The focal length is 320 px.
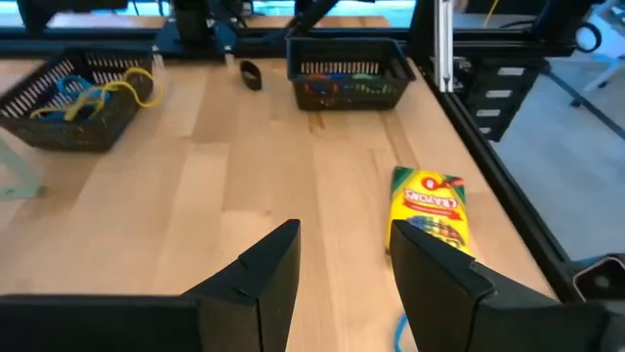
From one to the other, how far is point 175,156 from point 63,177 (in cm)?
11.0

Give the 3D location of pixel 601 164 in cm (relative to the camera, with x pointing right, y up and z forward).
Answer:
(146.4, 7.3, 160.3)

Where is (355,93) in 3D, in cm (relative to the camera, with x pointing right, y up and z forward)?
(5.1, 10.8, 40.0)

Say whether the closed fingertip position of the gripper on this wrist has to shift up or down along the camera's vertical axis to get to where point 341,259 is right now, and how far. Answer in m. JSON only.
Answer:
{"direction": "down", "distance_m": 0.051}

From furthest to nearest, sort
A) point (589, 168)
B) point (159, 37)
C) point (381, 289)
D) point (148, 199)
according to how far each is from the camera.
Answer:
point (589, 168)
point (159, 37)
point (148, 199)
point (381, 289)

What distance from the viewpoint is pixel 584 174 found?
61.08 inches

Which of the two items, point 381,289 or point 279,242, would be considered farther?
point 381,289

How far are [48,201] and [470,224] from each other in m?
0.41

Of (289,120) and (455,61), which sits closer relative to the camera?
(289,120)

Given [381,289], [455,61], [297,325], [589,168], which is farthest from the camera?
[589,168]

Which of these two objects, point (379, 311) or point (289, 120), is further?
point (289, 120)

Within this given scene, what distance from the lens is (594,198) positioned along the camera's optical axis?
1.45m

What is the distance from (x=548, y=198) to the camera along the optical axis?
143.2 centimetres

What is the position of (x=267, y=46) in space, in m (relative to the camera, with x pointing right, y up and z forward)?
(-0.076, 0.210, 0.499)

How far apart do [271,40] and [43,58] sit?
34.7 centimetres

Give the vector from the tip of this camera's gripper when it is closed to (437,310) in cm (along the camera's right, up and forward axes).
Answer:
(1.8, -1.1, -3.7)

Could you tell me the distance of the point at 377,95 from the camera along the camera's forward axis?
403 mm

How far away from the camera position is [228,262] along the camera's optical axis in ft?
0.88

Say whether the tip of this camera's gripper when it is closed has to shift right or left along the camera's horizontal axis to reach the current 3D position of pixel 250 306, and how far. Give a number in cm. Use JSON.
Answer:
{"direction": "left", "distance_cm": 2.1}

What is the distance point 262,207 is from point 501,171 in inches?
10.48

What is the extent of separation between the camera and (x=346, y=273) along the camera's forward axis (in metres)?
0.27

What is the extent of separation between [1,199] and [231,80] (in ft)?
0.95

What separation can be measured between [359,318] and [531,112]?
7.025 ft

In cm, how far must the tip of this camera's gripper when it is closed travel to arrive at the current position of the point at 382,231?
19.6

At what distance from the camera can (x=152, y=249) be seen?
0.27 metres

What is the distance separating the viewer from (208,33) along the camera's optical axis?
0.49m

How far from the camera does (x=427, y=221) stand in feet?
0.95
